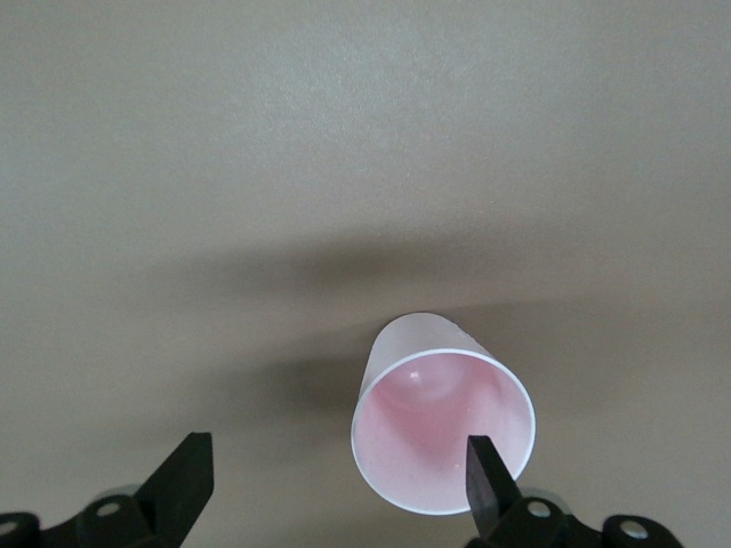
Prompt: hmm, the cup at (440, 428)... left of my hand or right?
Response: Right.

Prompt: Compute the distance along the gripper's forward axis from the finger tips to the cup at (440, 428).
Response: ~6.8 cm.

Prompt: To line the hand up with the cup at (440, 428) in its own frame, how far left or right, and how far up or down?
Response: Right: 4.8 cm; down: 2.3 cm.

